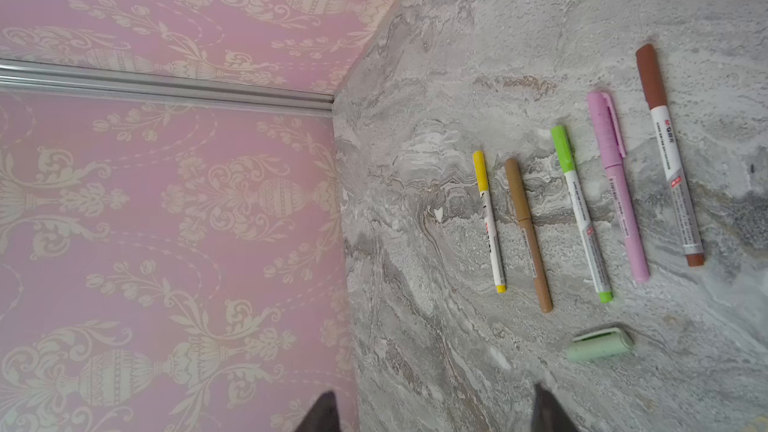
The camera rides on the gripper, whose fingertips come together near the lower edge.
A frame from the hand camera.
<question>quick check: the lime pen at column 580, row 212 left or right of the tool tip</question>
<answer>Right</answer>
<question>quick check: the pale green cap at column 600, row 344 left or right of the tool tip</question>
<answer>Right</answer>
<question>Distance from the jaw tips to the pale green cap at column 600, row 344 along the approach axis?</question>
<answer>6.3 inches</answer>
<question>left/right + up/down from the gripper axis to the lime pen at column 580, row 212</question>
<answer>Right: 4.8 inches, then down: 3.1 inches</answer>
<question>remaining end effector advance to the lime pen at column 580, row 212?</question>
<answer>8.6 inches</answer>
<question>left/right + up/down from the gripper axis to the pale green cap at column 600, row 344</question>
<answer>Right: 5.2 inches, then down: 6.1 inches</answer>
